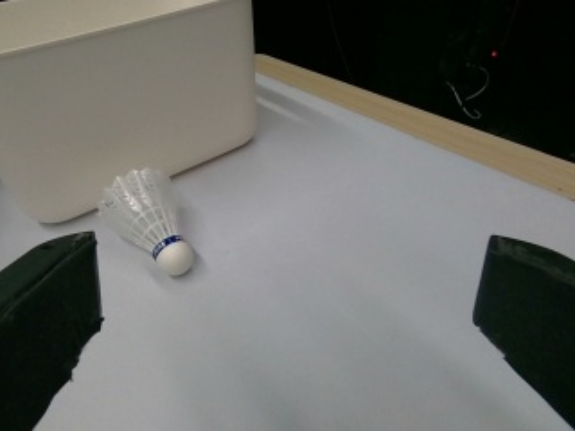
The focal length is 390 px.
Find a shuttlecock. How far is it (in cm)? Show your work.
Location: (137, 205)
Edge pixels: (135, 243), (173, 195)
Span in the image = sqrt((173 - 135)**2 + (243 - 195)**2) = 61 px
Real span ~ 4.7 cm
Distance from the camera = focal length * real span / span in the image = 390 * 4.7 / 61 = 30.0 cm
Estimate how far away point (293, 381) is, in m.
0.22
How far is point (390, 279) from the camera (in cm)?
26.9
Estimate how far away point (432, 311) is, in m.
0.25
